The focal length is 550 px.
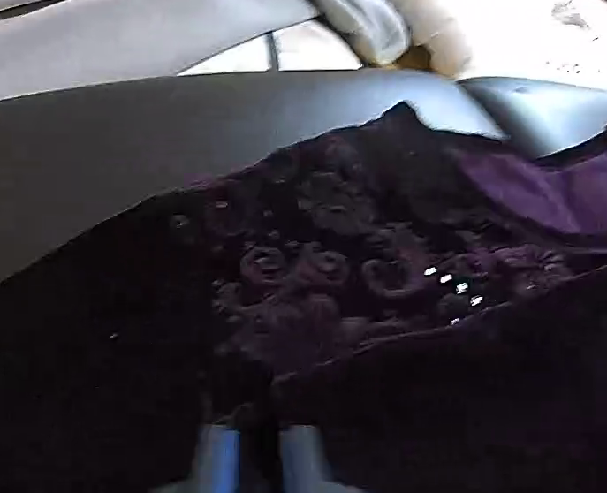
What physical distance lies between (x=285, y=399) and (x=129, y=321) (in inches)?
2.52

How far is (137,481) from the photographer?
0.156 m

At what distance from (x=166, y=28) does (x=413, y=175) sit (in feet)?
1.067

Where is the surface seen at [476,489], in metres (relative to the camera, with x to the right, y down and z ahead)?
(0.064, 0.086, 0.176)

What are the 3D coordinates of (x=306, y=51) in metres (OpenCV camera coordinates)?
(0.005, -0.203, 0.543)

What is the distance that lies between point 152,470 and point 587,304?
20.0cm

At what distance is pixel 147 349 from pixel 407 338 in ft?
0.323

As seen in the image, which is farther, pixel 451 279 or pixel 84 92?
pixel 84 92

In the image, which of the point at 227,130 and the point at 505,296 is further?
the point at 227,130

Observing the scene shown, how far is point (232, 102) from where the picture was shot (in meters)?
0.300

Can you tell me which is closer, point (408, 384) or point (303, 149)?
point (408, 384)

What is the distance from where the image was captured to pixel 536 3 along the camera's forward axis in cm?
69.8

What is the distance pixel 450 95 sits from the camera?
1.133 ft

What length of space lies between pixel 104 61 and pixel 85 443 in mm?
378

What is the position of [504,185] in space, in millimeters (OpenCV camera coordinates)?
(101, -31, 260)

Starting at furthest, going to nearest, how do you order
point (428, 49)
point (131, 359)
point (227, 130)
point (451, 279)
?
point (428, 49)
point (227, 130)
point (451, 279)
point (131, 359)

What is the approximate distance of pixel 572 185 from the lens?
28.8cm

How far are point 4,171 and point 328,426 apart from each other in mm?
197

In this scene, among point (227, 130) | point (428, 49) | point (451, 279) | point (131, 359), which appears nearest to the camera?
point (131, 359)

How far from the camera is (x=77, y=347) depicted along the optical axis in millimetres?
179

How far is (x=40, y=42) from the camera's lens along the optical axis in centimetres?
42.2

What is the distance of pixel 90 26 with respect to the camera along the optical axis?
1.446ft

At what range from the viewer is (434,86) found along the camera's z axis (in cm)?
35.0
